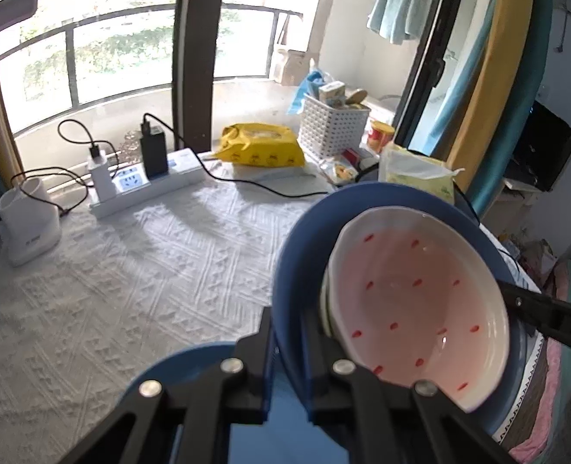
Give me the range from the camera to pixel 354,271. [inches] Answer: Estimated at 6.1 in.
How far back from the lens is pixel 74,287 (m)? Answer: Its depth is about 0.232 m.
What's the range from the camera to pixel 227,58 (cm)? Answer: Roughly 145.9 cm from the viewpoint.
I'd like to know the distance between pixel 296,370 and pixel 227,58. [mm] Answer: Roughly 1868 mm in a straight line.
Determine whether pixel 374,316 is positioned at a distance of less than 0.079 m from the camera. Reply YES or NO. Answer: NO
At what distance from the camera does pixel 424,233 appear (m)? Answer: The camera is 0.158 m from pixel 424,233.
